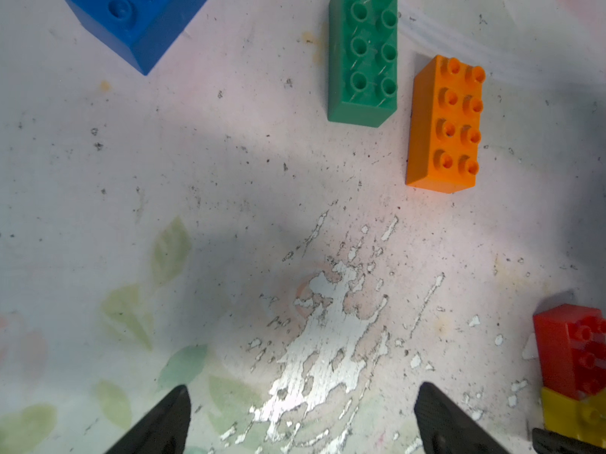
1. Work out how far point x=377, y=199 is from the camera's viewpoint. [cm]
Roughly 15.2 cm.
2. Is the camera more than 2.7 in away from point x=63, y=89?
Yes.
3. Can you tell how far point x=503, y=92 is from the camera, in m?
Roughly 0.178 m.
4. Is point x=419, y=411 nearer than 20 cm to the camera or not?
Yes.
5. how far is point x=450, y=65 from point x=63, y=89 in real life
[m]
Roughly 0.195 m.
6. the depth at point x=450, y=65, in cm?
Roughly 14.6 cm.
